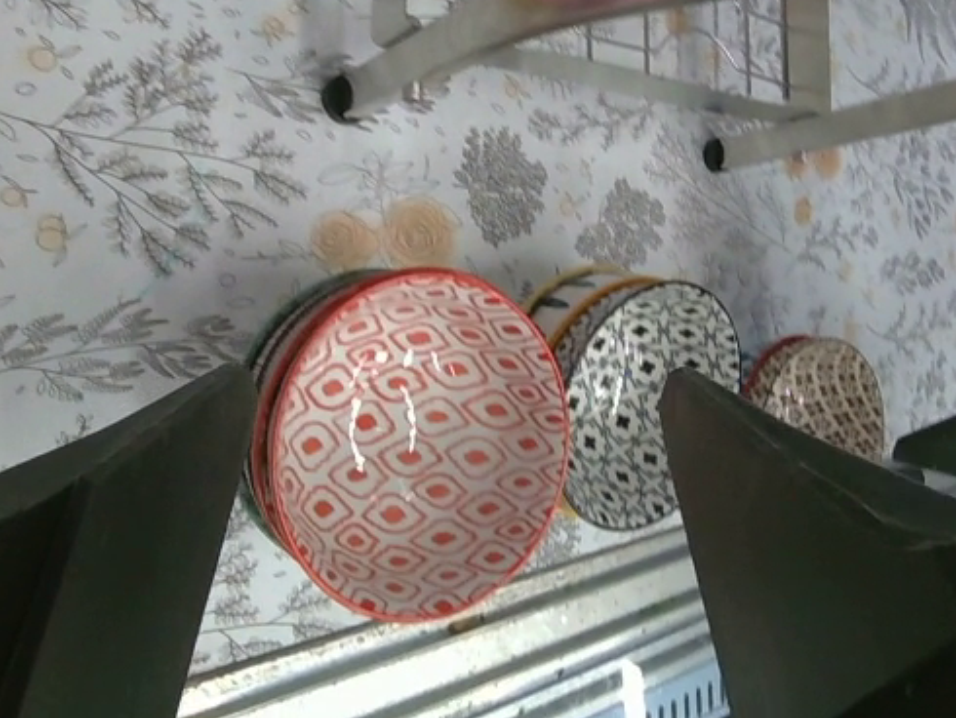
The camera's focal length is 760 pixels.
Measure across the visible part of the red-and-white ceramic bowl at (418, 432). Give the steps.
Real span ≈ 11.8 cm
Opposite edges: (419, 270), (419, 619)
Apparent span = 619 - 270 = 349 px
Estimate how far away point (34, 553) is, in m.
0.07
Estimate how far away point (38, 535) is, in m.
0.07
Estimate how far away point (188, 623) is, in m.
0.12
